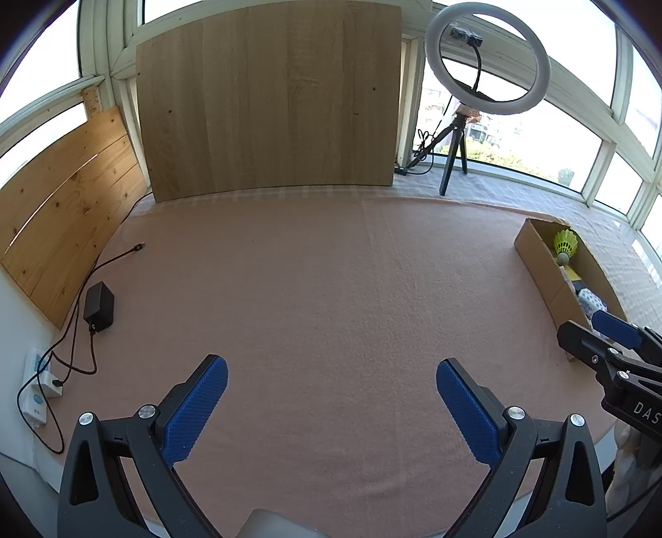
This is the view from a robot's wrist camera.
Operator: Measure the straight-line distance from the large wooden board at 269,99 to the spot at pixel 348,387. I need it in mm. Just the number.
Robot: 492
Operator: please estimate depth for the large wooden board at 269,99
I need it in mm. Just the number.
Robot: 380
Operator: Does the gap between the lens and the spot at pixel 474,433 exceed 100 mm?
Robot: no
